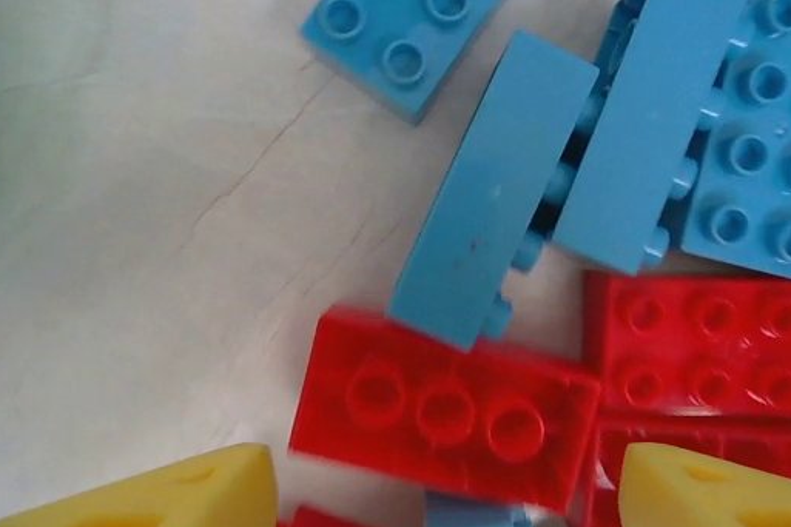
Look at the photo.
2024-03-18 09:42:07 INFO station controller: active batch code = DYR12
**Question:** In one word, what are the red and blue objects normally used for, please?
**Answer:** Building

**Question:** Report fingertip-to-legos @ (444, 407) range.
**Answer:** 0.041 m, roughly.

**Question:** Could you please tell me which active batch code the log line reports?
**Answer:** The active batch code is DYR12.

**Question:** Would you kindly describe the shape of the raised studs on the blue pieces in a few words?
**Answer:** Short, round cylinders

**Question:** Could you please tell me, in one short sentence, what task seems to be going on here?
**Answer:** A gripper seems to be picking up or sorting toy building blocks.

